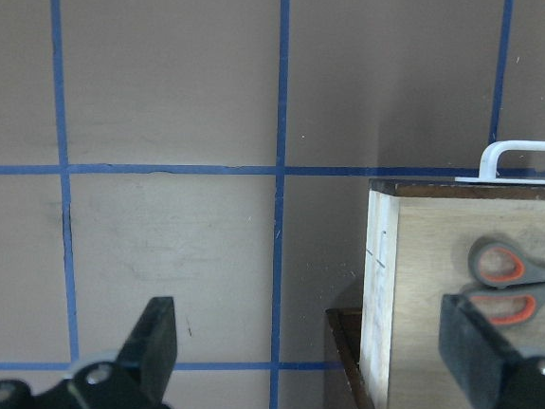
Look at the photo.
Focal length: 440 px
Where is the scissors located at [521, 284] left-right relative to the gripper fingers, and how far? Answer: 20.4 cm right.
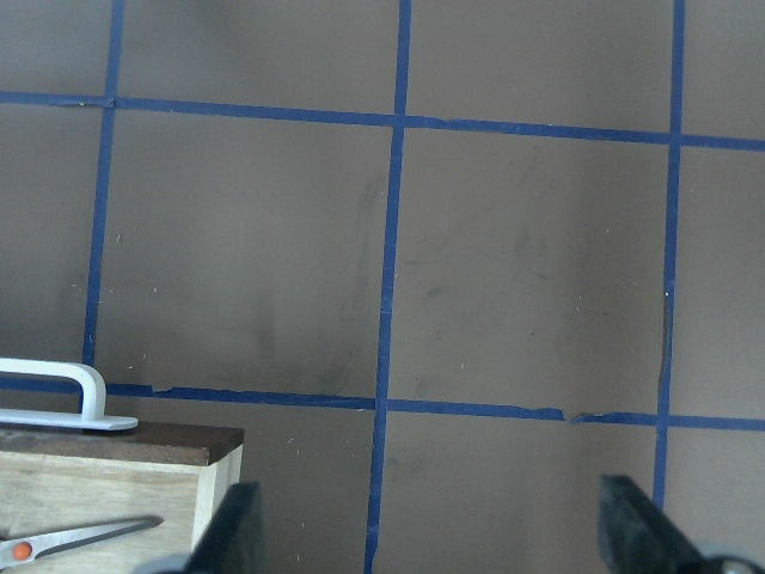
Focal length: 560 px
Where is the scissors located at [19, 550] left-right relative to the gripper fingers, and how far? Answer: 23.2 cm left.
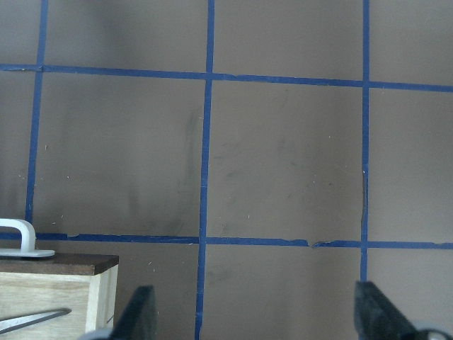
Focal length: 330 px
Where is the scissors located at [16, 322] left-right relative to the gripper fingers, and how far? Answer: 23.0 cm left.
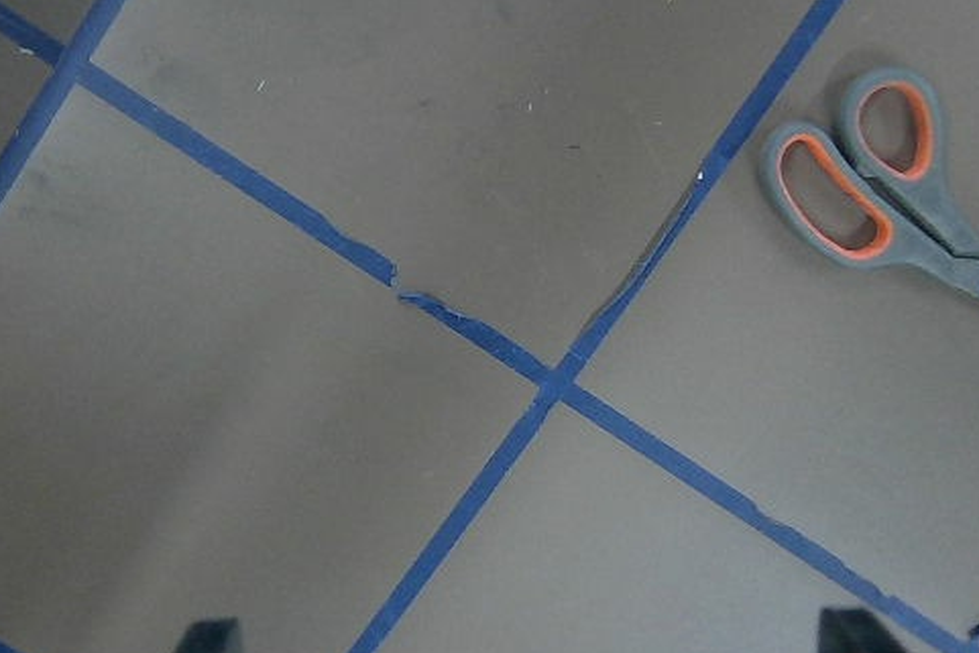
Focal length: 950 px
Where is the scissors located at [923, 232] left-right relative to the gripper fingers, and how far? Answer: 18.6 cm right.
